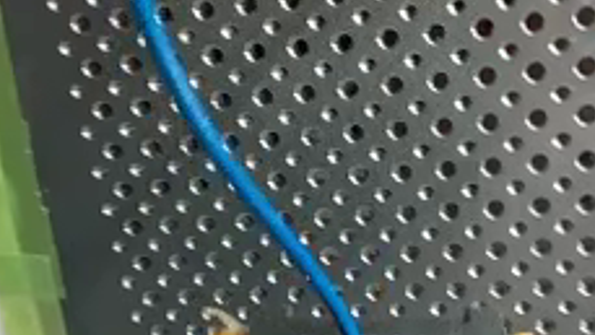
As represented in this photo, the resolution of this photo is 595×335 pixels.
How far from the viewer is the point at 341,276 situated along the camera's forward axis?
0.376 m

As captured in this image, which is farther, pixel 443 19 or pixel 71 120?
pixel 71 120

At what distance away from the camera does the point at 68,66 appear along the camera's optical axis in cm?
38.2

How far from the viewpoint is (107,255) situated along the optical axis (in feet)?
1.345

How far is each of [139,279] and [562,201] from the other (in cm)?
21.5

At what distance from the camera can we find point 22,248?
1.387 feet

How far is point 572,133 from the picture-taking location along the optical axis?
0.326 meters

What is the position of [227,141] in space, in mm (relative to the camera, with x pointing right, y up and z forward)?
(-33, 12, 374)

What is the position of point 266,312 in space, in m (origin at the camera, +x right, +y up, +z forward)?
(-0.016, -0.074, 0.394)

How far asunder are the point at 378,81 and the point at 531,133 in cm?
7.0

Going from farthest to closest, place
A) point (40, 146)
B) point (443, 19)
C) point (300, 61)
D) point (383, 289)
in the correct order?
point (40, 146) > point (383, 289) > point (300, 61) > point (443, 19)

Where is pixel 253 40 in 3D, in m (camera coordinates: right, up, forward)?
(-0.019, 0.055, 0.354)

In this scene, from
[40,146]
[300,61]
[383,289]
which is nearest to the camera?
[300,61]

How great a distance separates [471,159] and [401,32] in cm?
6.3

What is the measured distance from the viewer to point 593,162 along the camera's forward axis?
12.97 inches

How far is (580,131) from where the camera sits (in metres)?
0.325

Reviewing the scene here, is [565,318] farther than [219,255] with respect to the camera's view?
No

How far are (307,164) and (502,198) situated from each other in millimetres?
90

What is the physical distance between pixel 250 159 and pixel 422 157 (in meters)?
0.082

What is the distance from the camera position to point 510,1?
321 mm

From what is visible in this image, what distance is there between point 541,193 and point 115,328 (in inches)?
9.23

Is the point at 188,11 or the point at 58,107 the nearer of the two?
the point at 188,11

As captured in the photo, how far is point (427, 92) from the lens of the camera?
338mm
